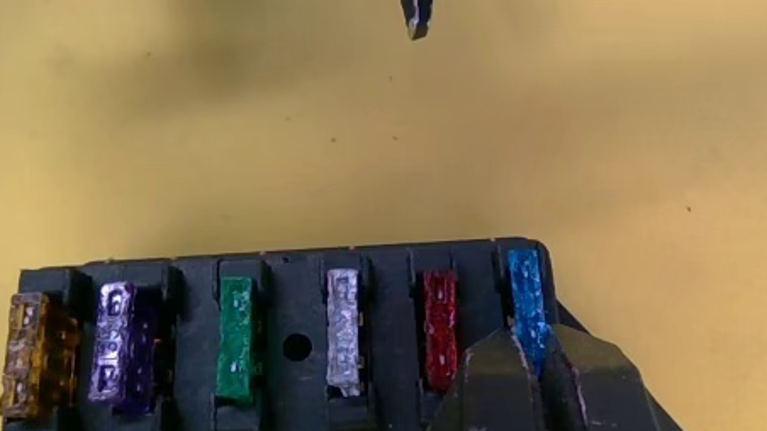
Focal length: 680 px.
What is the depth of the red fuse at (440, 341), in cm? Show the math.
Real span ~ 2.0 cm
Endpoints: (440, 270), (440, 391)
Span in the image = 391 - 270 = 121 px
Distance = focal length * real span / span in the image = 680 * 2.0 / 121 = 11.2 cm
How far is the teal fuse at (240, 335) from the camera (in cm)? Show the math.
Real span ~ 2.0 cm
Endpoints: (237, 403), (243, 277)
Span in the image = sqrt((243 - 237)**2 + (403 - 277)**2) = 126 px
Distance = focal length * real span / span in the image = 680 * 2.0 / 126 = 10.8 cm
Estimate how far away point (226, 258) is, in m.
0.117
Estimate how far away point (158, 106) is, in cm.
15.5
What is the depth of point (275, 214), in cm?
14.8
